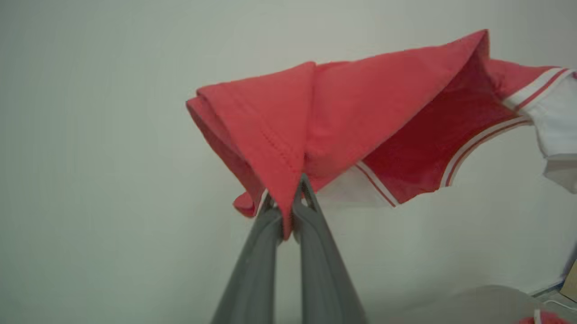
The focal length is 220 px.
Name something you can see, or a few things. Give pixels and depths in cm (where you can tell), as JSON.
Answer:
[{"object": "white wall", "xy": [90, 134], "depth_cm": 32.8}, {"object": "red jersey", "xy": [361, 112]}]

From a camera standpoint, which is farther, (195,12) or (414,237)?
(414,237)

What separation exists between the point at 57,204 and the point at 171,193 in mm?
154

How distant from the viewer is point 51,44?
32.1cm

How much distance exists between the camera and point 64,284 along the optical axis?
12.58 inches

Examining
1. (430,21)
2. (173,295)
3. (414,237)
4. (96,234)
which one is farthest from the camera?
(414,237)

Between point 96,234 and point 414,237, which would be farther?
point 414,237

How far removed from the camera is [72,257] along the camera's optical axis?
0.32 metres

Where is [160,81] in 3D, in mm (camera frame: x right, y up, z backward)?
(-203, 121, -352)

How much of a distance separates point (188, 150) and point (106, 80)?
0.542 feet

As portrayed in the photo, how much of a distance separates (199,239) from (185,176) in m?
0.10

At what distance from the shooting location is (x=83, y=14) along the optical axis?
1.045 feet

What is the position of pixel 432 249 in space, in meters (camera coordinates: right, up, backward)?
(0.348, -0.223, -0.512)

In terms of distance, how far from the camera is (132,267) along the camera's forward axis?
0.34 metres

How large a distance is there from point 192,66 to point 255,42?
0.372ft

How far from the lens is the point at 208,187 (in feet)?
1.18

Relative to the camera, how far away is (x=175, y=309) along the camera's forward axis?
14.57 inches

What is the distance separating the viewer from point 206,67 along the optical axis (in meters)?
0.37
